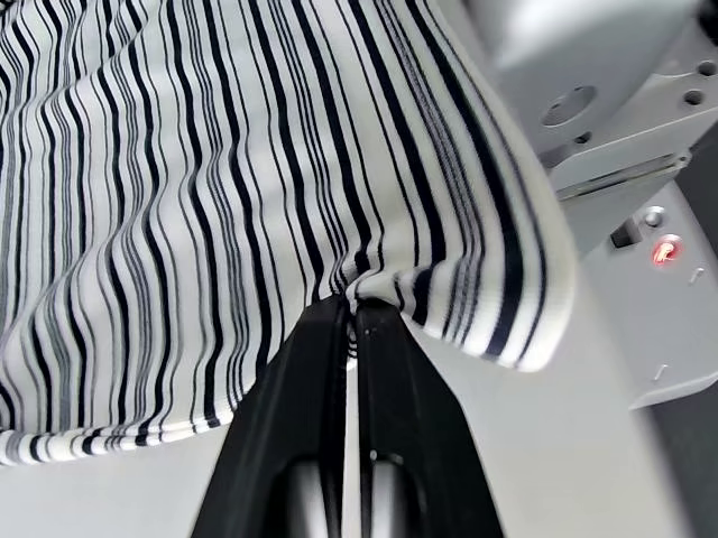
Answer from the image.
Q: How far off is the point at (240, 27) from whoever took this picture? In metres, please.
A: 0.152
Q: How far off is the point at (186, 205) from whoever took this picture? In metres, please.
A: 0.129
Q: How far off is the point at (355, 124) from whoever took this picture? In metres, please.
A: 0.116
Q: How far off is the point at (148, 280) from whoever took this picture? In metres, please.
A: 0.128
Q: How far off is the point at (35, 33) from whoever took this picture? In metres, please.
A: 0.185
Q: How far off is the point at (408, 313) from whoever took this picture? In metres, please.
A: 0.085
